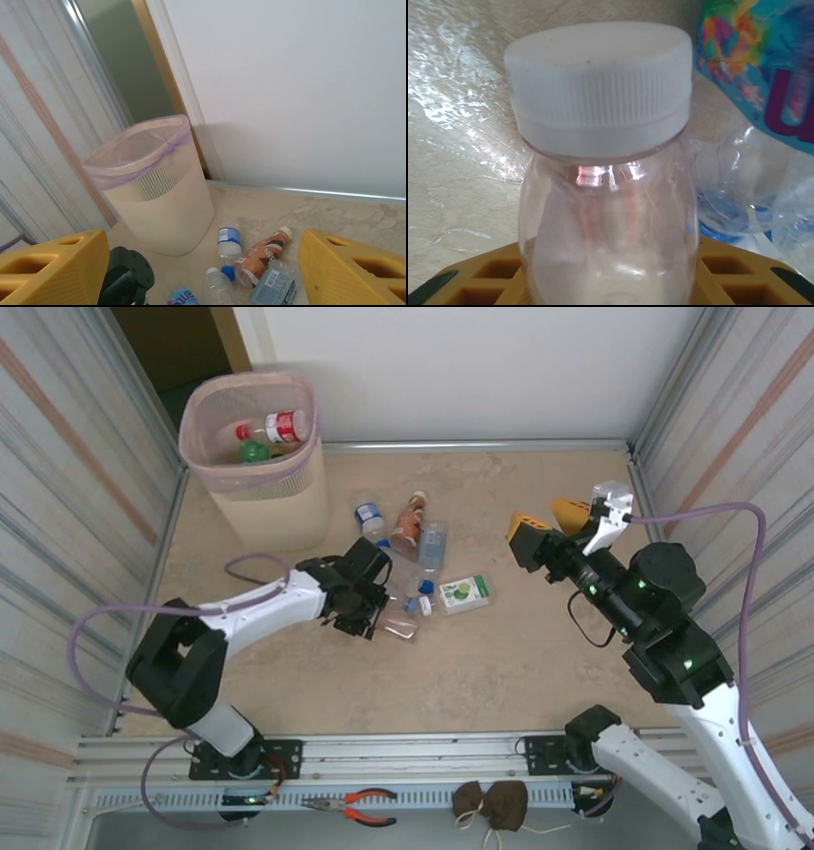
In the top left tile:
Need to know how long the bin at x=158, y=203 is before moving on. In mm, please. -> Approx. 387 millimeters
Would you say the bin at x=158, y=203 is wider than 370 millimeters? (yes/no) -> No
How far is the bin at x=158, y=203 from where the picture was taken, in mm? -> Approx. 569 millimeters
